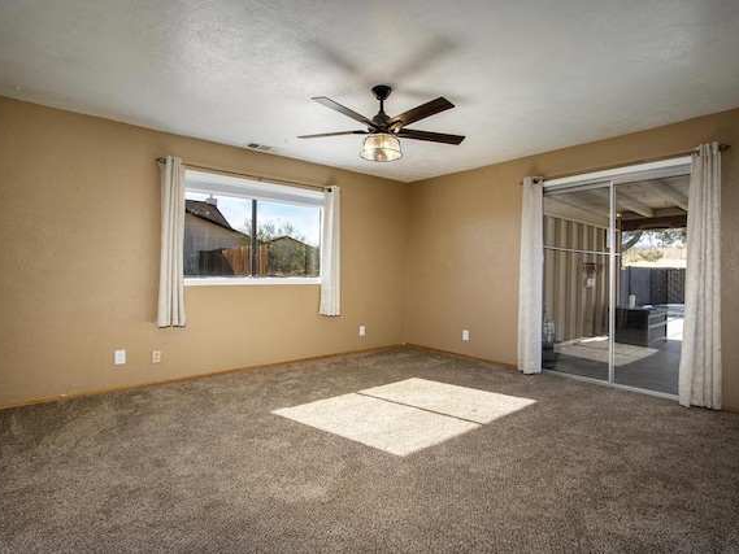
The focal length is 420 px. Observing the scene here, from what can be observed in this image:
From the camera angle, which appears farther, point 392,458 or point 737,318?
point 737,318

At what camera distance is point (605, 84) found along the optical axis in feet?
9.72

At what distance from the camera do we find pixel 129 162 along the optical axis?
3950 millimetres

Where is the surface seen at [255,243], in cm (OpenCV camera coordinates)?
(-133, -39, 486)

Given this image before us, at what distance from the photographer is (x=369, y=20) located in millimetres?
2263

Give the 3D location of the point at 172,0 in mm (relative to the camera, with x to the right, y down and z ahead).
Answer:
(-1007, -1411, 2143)

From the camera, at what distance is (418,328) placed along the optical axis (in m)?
6.08

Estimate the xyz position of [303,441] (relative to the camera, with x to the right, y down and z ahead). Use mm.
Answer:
(-438, 1094, 2763)

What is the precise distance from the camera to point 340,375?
4.49 metres

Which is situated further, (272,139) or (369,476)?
(272,139)

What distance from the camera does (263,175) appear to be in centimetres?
478

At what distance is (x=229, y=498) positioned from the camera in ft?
6.80

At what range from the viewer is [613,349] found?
4.16 m

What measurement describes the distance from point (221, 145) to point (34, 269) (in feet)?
6.74

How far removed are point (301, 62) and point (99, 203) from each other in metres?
2.38

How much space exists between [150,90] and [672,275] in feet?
15.7

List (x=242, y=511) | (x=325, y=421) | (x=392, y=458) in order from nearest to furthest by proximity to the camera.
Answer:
1. (x=242, y=511)
2. (x=392, y=458)
3. (x=325, y=421)

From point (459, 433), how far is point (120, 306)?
323 centimetres

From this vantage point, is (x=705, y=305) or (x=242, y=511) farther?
(x=705, y=305)

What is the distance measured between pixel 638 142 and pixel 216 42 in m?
3.77

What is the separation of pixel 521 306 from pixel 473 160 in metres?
1.83

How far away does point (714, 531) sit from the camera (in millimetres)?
1809

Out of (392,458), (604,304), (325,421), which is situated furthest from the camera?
(604,304)
